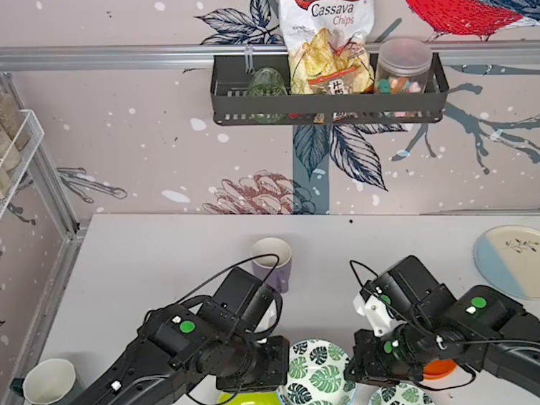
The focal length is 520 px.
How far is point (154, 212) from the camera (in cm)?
125.3
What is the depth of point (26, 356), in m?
1.065
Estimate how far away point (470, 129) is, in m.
1.135
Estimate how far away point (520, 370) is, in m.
0.518
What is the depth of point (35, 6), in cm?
89.5
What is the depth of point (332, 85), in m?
0.849
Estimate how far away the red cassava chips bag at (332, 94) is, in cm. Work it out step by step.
Opposite edges: (292, 94), (372, 94)
Physical size: about 14.2 cm
Size in the image = 372 - 292 = 80 px
Depth = focal length * physical size / size in the image = 520 * 14.2 / 80 = 92.3 cm
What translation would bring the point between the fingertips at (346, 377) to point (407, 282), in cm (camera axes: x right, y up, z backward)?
5.3, 14.6, 16.7
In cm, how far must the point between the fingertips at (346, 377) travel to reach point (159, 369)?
34.8
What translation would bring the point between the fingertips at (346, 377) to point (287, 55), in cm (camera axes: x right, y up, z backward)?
-8.9, 51.5, -9.5
